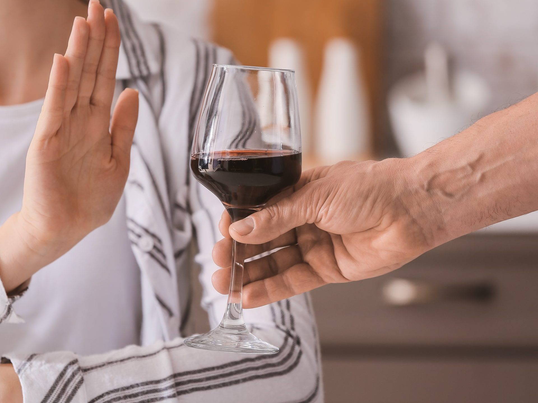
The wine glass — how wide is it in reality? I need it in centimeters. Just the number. 7.5
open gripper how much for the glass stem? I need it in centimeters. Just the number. 0.9
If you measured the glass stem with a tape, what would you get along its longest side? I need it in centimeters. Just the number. 8.6
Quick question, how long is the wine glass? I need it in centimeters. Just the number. 19.2
